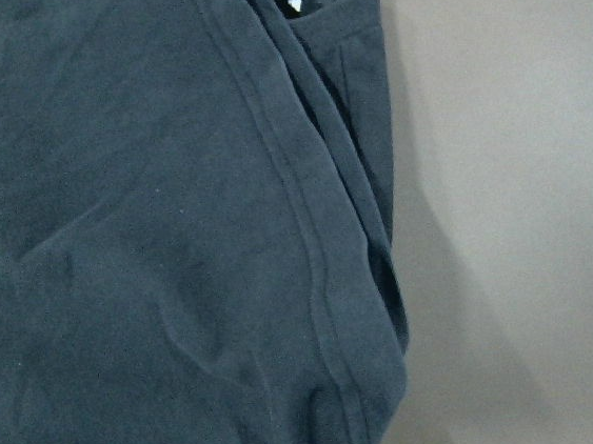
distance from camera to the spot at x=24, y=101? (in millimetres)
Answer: Approx. 256 millimetres
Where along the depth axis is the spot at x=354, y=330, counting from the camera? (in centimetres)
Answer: Approx. 19.1 centimetres
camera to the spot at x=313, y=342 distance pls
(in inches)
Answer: Approx. 7.7 inches
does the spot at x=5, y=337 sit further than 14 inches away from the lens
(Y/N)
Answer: N
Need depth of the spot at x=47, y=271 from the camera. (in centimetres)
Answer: Approx. 23.7 centimetres
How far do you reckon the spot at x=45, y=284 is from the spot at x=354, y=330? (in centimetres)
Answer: Approx. 15.2 centimetres
